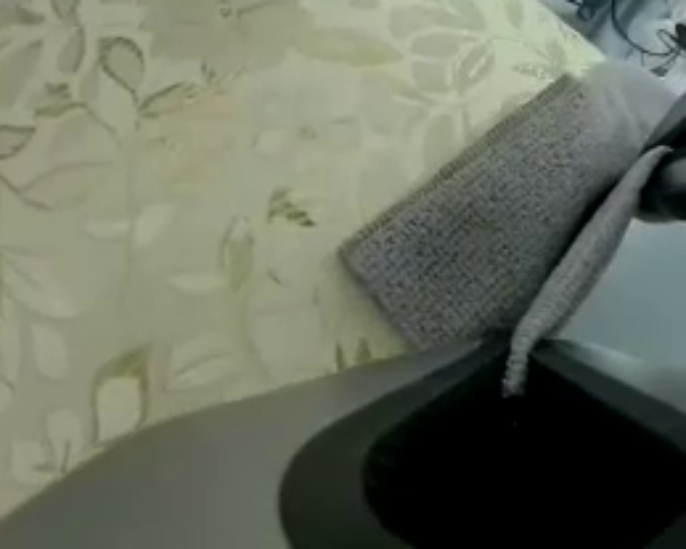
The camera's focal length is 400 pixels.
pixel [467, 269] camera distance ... 124 millimeters.
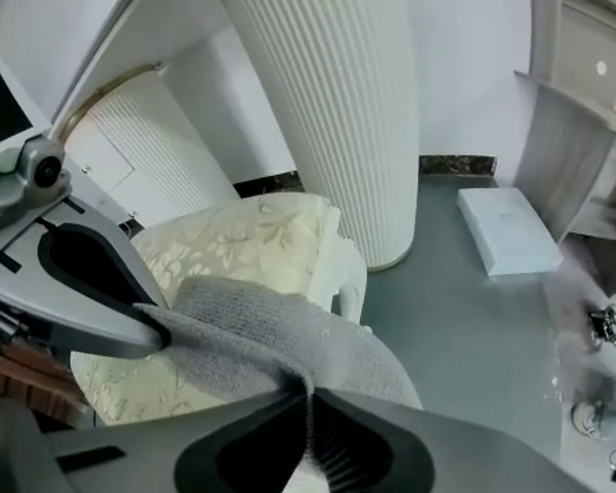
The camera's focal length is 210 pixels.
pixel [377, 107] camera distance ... 306 millimeters.
